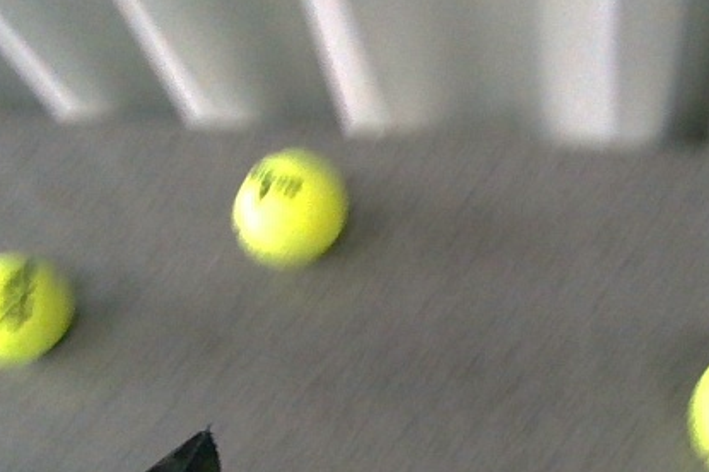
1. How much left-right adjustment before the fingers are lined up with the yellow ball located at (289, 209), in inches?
3.8 left
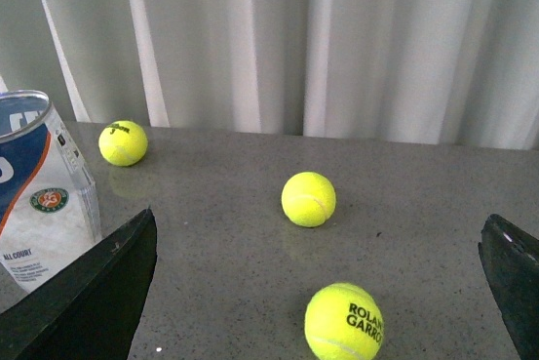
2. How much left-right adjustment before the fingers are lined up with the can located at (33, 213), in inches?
8.0 left
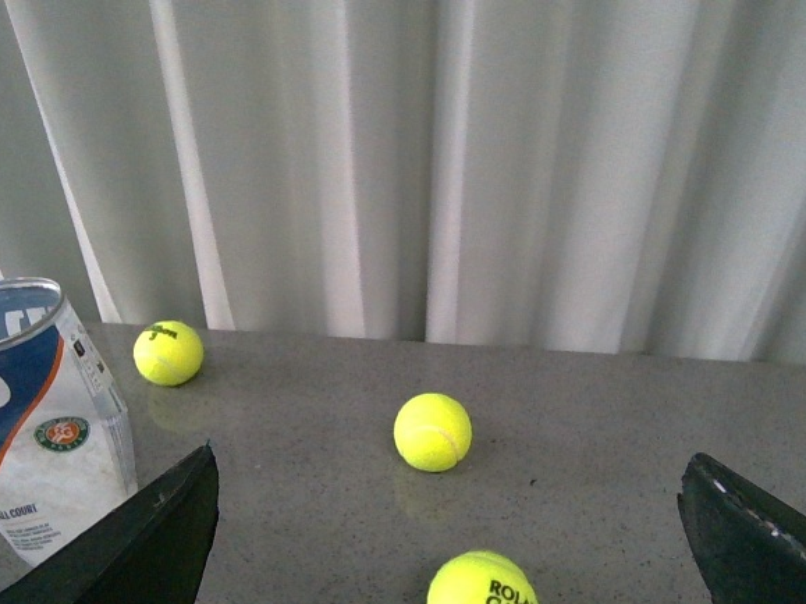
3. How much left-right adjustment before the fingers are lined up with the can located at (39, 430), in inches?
8.0 left
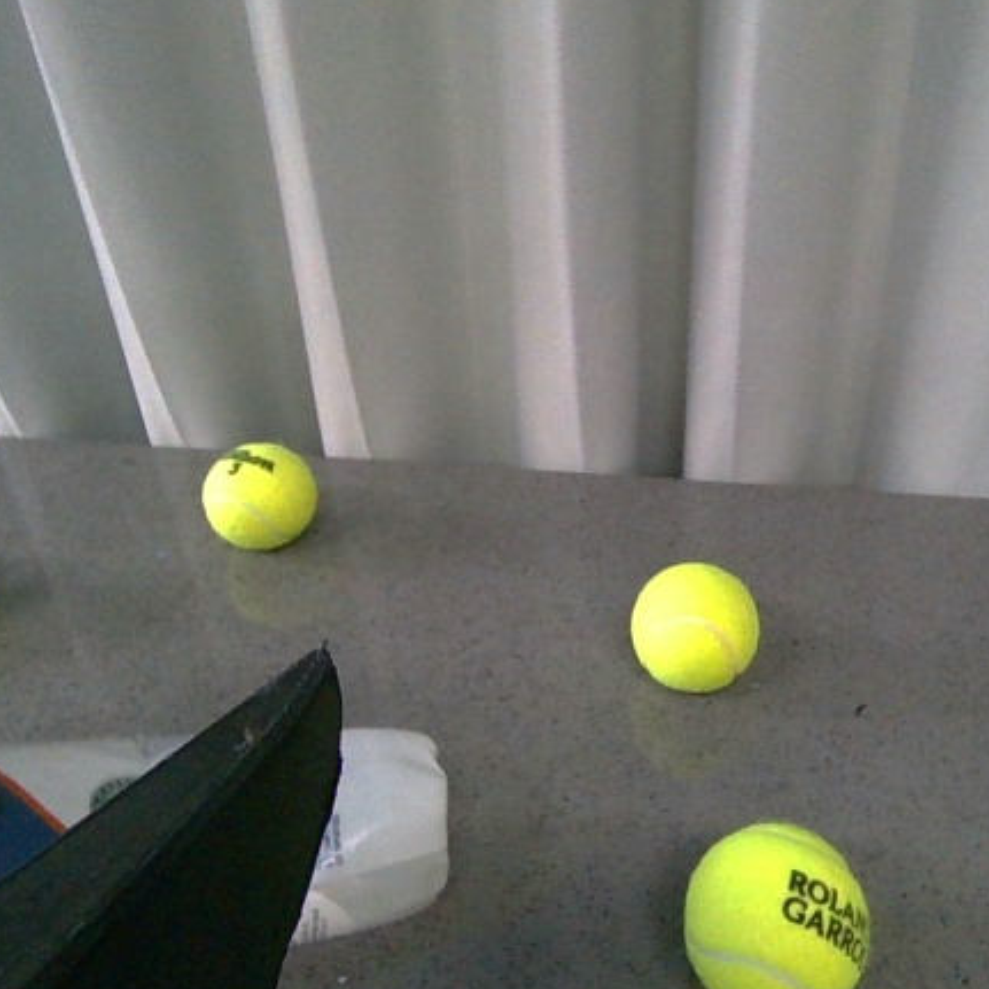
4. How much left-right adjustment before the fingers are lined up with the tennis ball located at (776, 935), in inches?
1.6 right
